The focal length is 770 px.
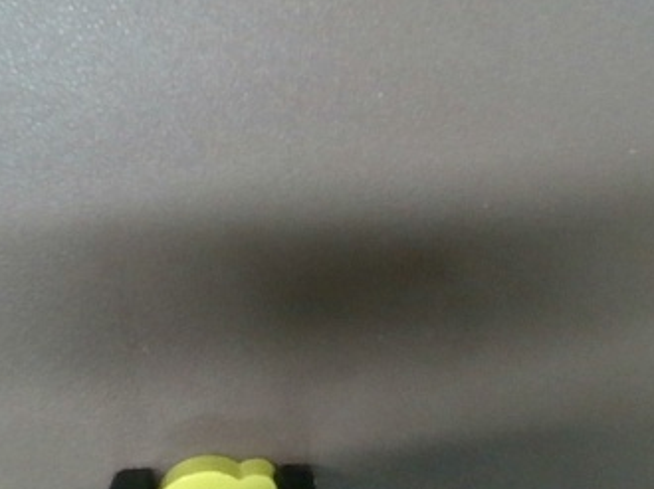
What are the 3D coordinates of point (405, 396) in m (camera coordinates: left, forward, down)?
(-0.016, 0.163, 0.032)

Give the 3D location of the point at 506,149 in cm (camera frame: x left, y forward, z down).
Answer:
(-3.6, 15.8, -1.9)

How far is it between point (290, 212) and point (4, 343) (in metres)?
0.06

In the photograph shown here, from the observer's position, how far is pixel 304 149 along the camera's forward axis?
0.498 feet

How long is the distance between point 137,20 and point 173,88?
0.01 m

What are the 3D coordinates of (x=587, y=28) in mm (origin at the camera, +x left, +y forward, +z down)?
(-52, 157, -43)

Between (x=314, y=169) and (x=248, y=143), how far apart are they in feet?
0.05

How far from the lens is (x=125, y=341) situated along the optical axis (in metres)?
0.15

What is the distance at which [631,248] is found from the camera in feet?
0.54

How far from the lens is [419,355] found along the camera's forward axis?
0.16 metres

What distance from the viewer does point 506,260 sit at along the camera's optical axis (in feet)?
0.53

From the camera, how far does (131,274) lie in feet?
0.49

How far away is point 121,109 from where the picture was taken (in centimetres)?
14.5

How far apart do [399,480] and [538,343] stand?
41mm

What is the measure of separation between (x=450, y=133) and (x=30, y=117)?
0.08 meters

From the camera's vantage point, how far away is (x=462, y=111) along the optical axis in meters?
0.16

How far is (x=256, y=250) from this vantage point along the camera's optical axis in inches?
6.03

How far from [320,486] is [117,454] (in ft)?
0.14
